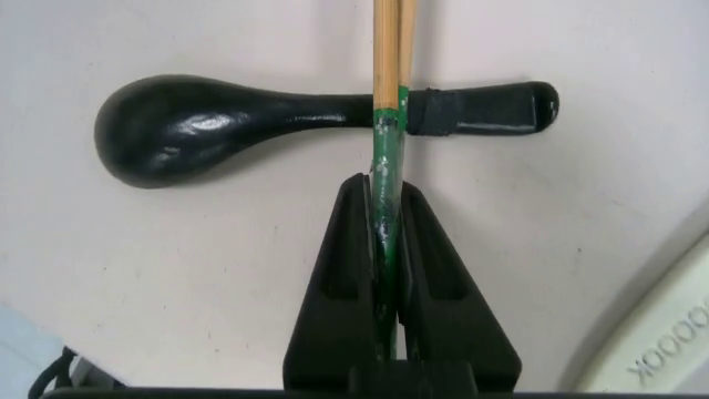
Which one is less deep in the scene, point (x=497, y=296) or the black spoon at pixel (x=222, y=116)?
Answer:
I'd say the black spoon at pixel (x=222, y=116).
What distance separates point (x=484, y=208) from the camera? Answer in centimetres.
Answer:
16.2 centimetres, roughly.
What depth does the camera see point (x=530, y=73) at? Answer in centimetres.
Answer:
16.0 centimetres, roughly.
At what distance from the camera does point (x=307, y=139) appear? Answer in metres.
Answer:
Around 0.163 metres.
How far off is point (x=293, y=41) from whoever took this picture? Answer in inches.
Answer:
It's about 6.6 inches away.
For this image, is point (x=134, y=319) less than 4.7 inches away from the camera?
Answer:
nope
